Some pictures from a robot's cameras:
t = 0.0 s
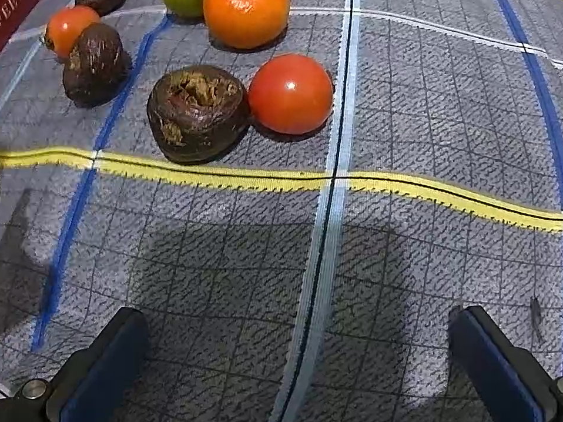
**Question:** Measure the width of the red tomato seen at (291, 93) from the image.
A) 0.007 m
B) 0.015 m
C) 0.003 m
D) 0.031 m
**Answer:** D

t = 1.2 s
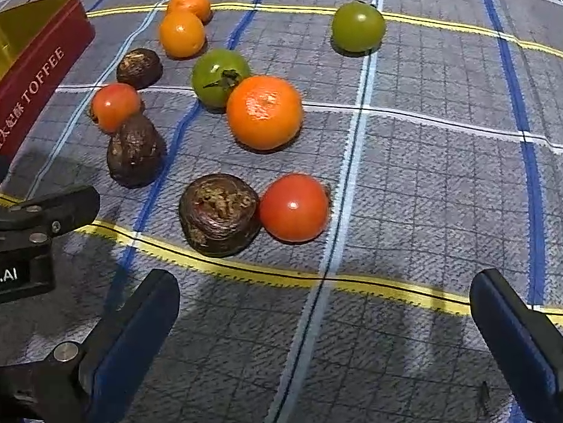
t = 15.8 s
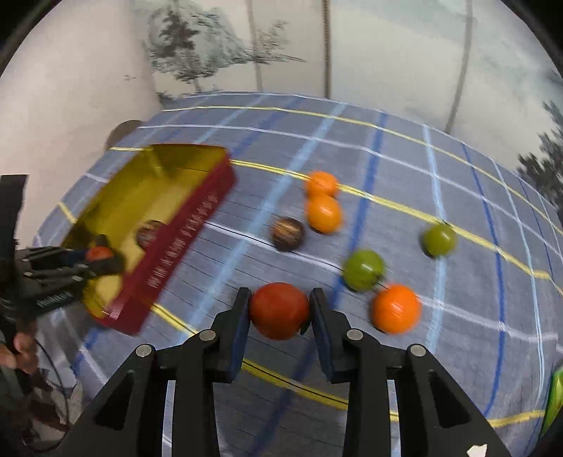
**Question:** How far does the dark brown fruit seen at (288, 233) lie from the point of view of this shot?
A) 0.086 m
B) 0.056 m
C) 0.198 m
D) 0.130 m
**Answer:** C

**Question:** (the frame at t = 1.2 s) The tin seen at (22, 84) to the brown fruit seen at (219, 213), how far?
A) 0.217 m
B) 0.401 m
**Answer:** A

